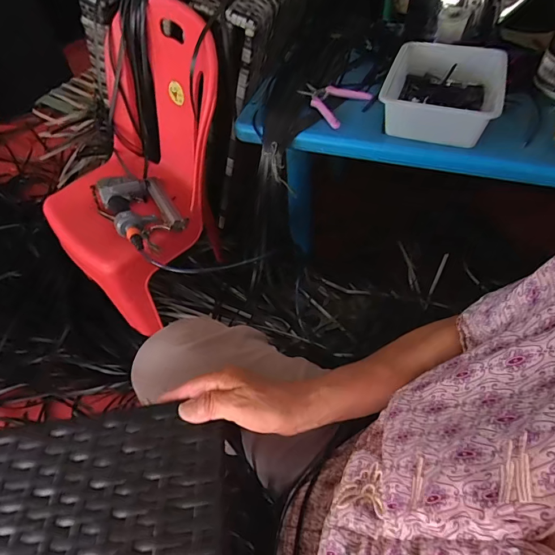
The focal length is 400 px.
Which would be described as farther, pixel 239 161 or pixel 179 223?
pixel 239 161

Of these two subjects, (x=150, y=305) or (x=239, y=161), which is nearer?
(x=150, y=305)

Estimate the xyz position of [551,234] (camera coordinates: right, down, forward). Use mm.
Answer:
(866, -137, 1258)

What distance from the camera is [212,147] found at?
977 mm

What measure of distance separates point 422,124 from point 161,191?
58.3 cm

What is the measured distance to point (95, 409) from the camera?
968 mm

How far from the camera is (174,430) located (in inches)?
14.82

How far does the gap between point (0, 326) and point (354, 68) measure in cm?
113.7

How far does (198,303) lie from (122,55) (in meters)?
0.621

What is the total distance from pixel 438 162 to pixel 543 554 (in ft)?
2.258

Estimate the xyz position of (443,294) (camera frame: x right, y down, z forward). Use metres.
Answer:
(0.433, 0.044, 1.042)

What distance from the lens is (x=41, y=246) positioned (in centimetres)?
120.9

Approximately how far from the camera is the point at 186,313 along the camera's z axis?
1.069 metres

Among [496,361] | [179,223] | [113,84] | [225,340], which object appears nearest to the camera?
[496,361]

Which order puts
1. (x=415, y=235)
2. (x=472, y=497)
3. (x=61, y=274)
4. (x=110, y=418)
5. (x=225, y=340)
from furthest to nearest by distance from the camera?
(x=415, y=235) > (x=61, y=274) > (x=225, y=340) > (x=110, y=418) > (x=472, y=497)

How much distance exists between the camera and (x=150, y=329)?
38.07 inches

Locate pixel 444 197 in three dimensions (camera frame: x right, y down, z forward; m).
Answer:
(0.488, -0.233, 1.166)

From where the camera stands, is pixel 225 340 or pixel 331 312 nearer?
pixel 225 340

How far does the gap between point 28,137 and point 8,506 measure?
181.5 cm

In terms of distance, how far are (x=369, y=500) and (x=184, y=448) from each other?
0.548 ft

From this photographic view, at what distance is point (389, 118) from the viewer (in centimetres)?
74.2

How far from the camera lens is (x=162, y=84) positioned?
0.902 meters

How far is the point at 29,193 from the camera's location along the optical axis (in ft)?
4.781
